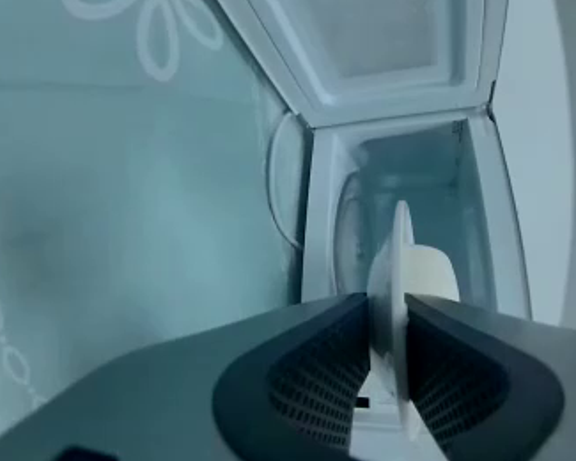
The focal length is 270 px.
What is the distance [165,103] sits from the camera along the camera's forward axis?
0.18 metres

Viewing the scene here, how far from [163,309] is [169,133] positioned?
119 millimetres

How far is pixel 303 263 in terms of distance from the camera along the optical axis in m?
0.32

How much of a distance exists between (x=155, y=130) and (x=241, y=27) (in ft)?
0.43

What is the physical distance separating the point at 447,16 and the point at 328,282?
29.3cm

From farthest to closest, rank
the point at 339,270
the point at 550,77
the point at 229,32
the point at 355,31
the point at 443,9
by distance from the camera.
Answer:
the point at 550,77 → the point at 339,270 → the point at 229,32 → the point at 355,31 → the point at 443,9

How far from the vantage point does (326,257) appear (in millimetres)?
309

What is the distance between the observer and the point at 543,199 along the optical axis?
1.598ft

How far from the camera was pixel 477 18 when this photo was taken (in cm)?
13.5

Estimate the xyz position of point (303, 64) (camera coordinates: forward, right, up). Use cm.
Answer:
(24.6, 0.8, 16.9)

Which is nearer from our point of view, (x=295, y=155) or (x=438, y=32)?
(x=438, y=32)

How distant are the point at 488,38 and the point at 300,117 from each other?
24.7 cm

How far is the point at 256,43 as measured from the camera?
0.23 meters

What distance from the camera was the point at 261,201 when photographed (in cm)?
28.6

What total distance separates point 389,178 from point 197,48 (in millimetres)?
404

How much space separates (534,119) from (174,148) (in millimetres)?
739

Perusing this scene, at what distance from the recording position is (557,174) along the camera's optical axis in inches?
17.55

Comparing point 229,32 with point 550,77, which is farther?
point 550,77

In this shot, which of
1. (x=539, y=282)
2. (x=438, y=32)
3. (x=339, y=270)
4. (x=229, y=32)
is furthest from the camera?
(x=539, y=282)

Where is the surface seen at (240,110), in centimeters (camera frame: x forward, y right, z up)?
(25.1, -5.1, 11.2)

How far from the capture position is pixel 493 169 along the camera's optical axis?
22.2cm

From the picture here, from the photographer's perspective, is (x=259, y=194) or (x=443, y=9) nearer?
(x=443, y=9)

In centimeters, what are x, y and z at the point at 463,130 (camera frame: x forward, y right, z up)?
(26.4, 21.2, 11.9)
